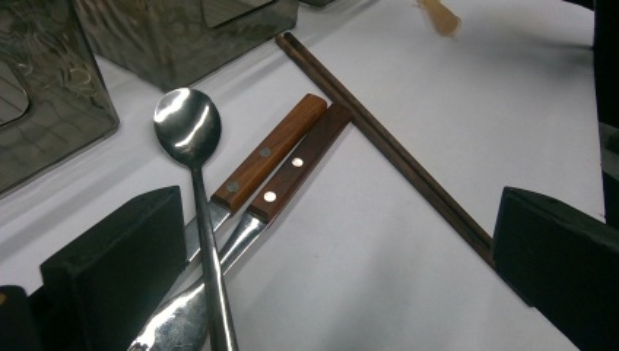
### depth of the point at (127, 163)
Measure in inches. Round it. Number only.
7

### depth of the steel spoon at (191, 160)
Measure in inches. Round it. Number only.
7

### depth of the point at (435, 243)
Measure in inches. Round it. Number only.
6

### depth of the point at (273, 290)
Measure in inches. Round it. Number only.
5

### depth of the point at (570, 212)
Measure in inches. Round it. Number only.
3

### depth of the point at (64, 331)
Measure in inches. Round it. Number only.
2

